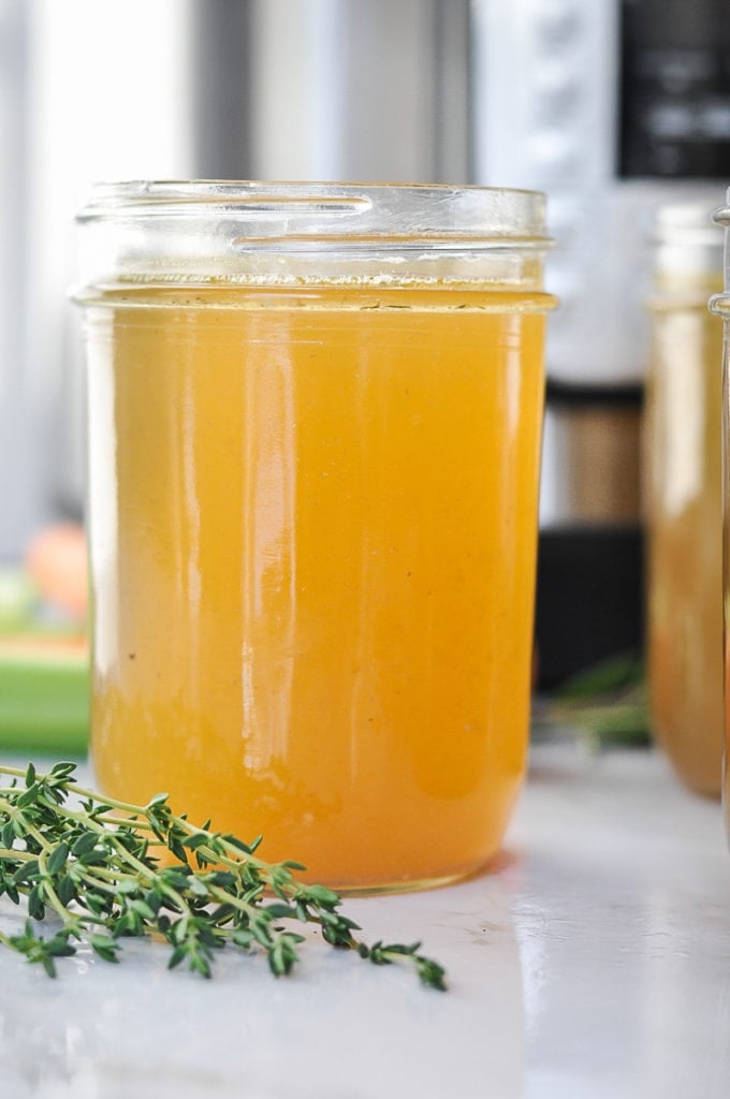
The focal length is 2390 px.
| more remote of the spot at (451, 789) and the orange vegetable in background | The orange vegetable in background |
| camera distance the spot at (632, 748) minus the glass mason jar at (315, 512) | 15.2 centimeters |
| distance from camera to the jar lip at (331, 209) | 41.0 centimeters |
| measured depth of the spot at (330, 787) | 41.2 centimeters |
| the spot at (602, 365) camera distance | 57.1 centimeters |
